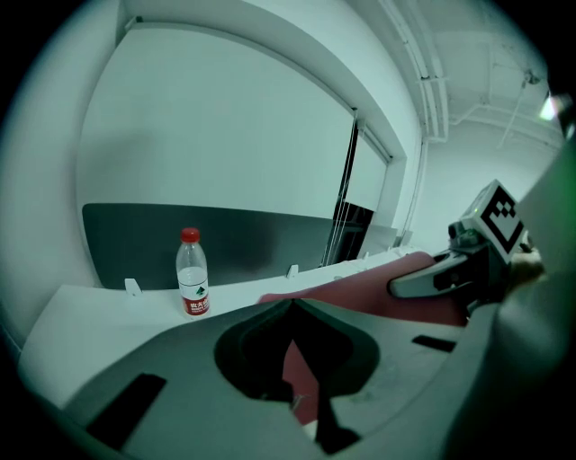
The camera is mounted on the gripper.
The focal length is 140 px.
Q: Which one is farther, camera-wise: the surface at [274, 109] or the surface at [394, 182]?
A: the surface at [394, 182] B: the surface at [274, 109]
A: A
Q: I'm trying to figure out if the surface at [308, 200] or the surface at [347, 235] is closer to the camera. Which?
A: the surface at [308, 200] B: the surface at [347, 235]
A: A
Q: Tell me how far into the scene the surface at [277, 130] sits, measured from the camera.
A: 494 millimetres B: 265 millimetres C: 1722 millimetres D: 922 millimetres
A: A
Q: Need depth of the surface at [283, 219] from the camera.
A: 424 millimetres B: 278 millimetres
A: A
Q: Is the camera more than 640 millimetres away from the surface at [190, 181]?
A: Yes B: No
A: B
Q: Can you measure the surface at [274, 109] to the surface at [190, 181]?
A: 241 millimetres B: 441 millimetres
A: B
